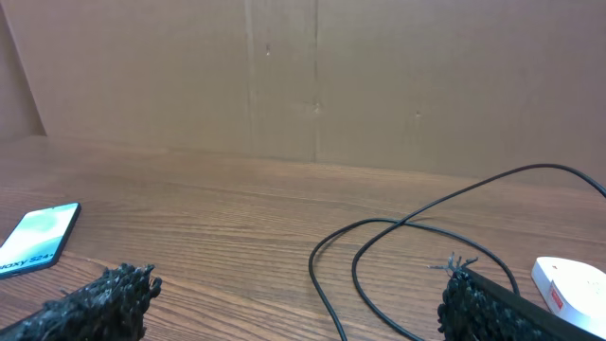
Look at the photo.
Input: How far ahead of the fingertips is the white adapter, measured along the gripper's pointing direction?
A. 7.4 cm
B. 3.4 cm
C. 16.1 cm
Output: C
Input: is the white adapter more right than the gripper fingers
A. Yes
B. No
Output: A
